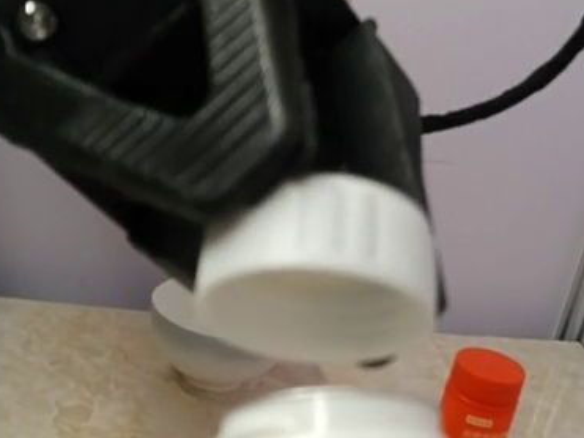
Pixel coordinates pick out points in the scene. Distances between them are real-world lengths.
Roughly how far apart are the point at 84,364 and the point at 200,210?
0.59 meters

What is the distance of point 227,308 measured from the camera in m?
0.09

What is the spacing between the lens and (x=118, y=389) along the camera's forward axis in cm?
62.0

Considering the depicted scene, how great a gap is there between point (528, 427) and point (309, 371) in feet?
0.67

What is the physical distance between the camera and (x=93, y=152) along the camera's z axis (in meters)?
0.11

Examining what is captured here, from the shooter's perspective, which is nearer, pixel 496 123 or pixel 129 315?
pixel 129 315

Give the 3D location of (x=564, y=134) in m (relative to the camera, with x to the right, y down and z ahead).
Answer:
(0.308, -0.094, 0.876)

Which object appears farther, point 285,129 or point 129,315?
point 129,315

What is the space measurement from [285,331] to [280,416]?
0.068 feet

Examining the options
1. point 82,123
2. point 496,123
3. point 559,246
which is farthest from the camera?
point 559,246

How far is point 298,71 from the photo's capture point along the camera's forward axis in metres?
0.10

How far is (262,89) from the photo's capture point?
9.4 centimetres

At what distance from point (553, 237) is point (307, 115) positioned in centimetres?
88.4

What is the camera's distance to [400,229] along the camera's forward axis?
9.1 centimetres

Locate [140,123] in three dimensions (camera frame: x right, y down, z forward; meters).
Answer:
(-0.020, -0.012, 0.104)

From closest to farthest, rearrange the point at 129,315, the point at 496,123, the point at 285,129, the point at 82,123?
the point at 285,129, the point at 82,123, the point at 129,315, the point at 496,123

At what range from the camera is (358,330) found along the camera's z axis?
0.318ft

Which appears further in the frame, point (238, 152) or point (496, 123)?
point (496, 123)

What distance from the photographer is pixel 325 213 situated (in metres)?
0.09

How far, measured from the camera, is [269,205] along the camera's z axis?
9.0cm

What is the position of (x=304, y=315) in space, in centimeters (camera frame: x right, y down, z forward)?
(0.1, 1.1, 9.4)
